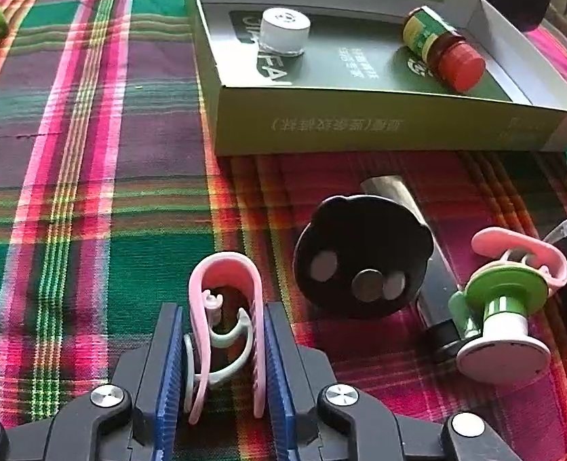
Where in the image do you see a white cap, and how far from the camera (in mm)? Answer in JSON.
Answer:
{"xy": [285, 30], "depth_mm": 207}

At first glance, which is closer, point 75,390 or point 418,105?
point 75,390

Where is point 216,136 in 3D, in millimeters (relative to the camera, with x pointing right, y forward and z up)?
(-26, 160, 37)

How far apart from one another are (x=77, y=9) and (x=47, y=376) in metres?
0.234

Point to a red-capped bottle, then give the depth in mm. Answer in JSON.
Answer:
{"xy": [443, 49], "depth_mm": 227}

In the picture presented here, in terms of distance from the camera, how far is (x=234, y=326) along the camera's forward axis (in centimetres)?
12.1

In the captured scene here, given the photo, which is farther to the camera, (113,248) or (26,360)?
(113,248)

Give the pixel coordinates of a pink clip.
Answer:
(226, 297)

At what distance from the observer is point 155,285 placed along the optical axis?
13.2 cm

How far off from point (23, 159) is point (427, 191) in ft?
0.584

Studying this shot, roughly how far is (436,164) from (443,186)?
0.53 inches

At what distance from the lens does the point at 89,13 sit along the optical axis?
224 millimetres

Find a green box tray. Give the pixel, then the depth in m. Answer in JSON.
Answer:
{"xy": [355, 127], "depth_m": 0.172}

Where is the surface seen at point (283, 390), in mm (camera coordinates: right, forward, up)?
(1, 81, -32)

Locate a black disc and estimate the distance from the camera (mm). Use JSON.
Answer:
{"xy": [362, 256], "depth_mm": 130}

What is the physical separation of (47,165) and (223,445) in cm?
12.7

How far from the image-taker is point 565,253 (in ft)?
0.518

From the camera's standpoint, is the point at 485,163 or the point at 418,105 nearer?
the point at 418,105

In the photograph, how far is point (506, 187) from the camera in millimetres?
198

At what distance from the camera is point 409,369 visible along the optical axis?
0.436 feet

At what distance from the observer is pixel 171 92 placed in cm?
18.8

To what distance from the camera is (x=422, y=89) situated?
0.230m
